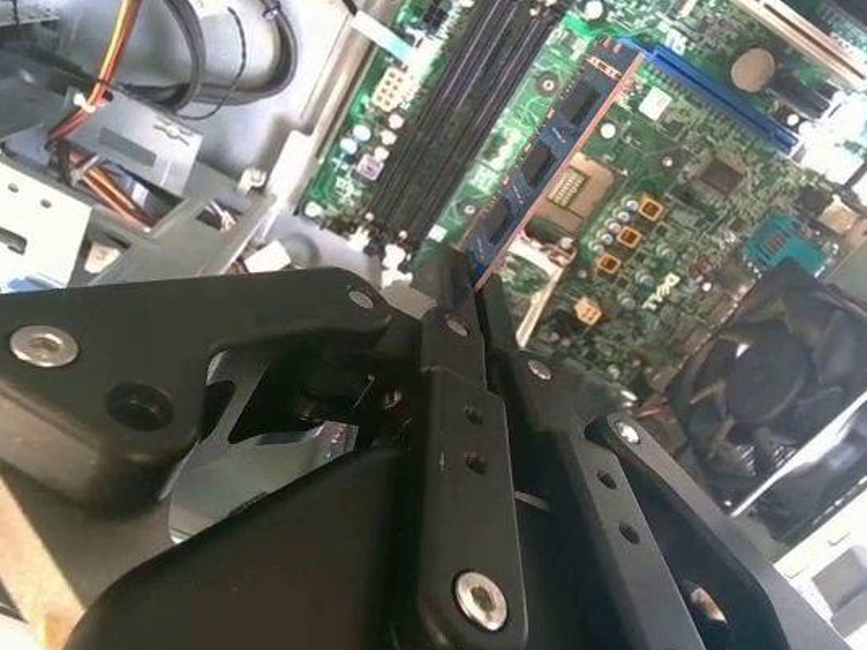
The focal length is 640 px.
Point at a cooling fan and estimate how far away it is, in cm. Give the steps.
Pixel: (785, 376)
Edges: (702, 468), (852, 304)
Apparent span = √((852 − 702)² + (468 − 304)²) = 222 px
Physical span ≈ 9.4 cm
Depth = focal length × physical span / apparent span = 640 × 9.4 / 222 = 27.1 cm
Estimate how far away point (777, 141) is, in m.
0.318
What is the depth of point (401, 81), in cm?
30.7
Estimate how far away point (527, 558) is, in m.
0.079
